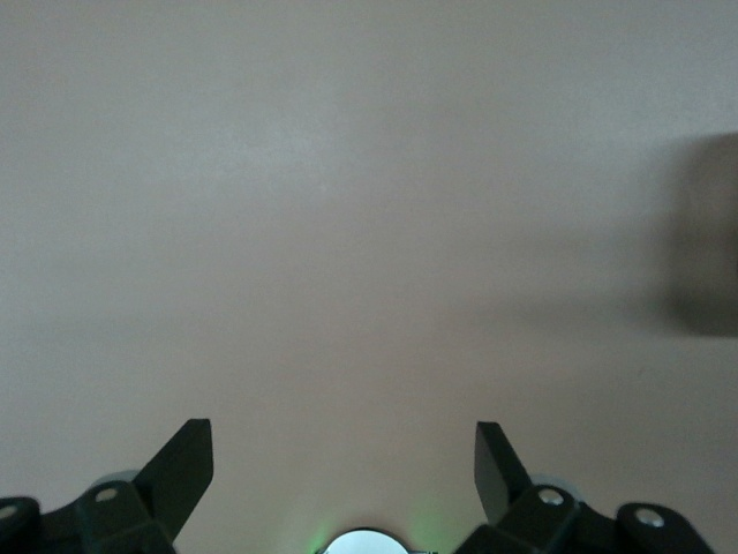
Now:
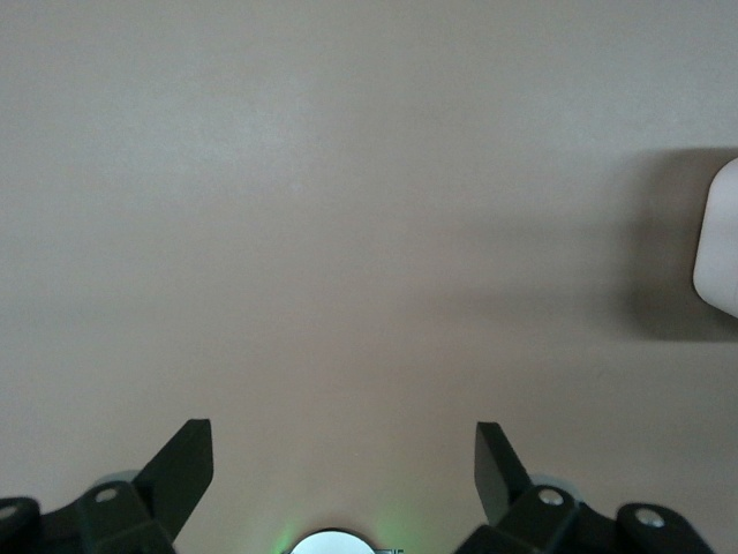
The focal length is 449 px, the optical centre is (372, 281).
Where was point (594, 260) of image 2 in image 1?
[630, 252]
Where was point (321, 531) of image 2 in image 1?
[354, 530]
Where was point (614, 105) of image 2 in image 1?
[646, 92]
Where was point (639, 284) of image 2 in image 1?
[680, 277]
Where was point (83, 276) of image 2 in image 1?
[127, 279]
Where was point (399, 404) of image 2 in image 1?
[431, 403]
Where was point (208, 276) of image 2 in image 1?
[242, 277]
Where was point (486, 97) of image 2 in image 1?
[511, 91]
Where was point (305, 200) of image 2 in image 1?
[333, 200]
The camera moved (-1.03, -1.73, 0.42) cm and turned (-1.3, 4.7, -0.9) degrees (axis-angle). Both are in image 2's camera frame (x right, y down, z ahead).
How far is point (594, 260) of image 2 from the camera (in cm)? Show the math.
Same point in image 1: (630, 252)
Lens distortion: small
Corrected for the turn = (630, 252) rotated by (1.3, -4.7, 0.9) degrees = (584, 247)
Disparity in y = 247 - 260 = -13 px
Pixels from centre = 247 - 281 = -34 px
Depth = (focal length * move down - pixels from centre * move ahead) / disparity = (449 * (-1.73) - (-34) * 0.42) / (-13) = (-776.77 - (-14.28)) / (-13) = -762.49 / (-13) = 58.7 cm
